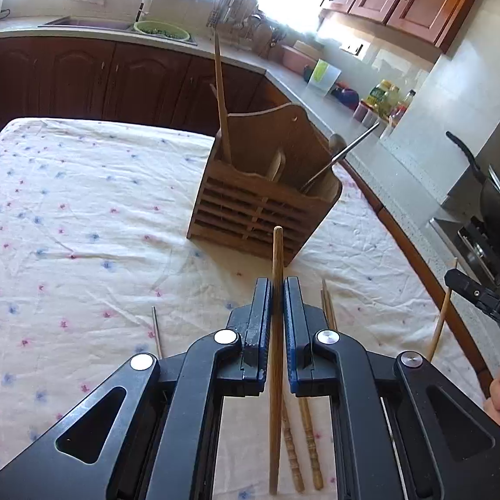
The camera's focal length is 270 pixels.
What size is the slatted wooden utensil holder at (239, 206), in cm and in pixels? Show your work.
Real size ≈ 19.2 cm
Edges: (252, 253), (294, 104)
Size in the image = √((294 − 252)² + (253 − 104)²) = 155 px
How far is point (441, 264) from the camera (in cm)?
47.3
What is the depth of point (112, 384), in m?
0.05
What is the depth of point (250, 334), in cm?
7.7
